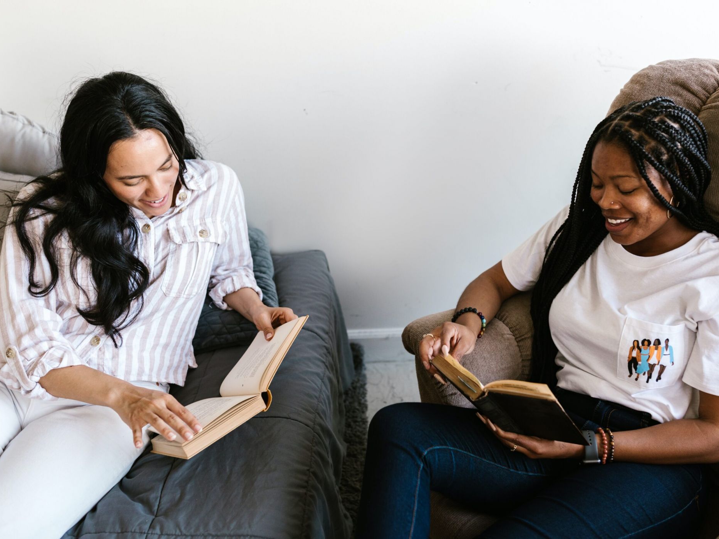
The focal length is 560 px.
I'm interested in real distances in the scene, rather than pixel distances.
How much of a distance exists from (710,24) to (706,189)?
0.73 m

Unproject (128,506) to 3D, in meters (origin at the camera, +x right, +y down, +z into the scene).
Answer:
(-0.42, 0.43, 1.02)

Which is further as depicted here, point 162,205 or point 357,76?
point 357,76

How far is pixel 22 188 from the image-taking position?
1277 mm

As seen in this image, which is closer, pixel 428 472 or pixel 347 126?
pixel 428 472

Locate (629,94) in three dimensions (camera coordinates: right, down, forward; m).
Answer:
(0.60, -0.39, 1.23)

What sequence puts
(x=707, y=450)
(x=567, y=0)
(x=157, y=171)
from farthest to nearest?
(x=567, y=0) → (x=157, y=171) → (x=707, y=450)

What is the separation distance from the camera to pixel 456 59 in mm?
1554

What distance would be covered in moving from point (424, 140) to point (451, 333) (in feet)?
2.36

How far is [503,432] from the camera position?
107 centimetres

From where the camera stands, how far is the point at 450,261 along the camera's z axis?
1.93 metres

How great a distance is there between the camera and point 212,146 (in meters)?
1.70

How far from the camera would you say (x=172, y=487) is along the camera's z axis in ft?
3.45

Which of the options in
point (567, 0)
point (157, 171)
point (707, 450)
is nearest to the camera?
point (707, 450)

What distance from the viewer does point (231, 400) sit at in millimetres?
1015

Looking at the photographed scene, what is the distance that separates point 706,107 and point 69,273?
1.36 metres

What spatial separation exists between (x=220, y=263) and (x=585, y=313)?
88 centimetres

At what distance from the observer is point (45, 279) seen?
1.16m

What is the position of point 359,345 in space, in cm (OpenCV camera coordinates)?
(0, 29, 215)

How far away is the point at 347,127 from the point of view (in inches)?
65.4

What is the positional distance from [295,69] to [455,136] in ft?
1.66

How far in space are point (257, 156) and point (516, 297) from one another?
88 centimetres

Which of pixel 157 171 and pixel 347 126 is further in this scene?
pixel 347 126
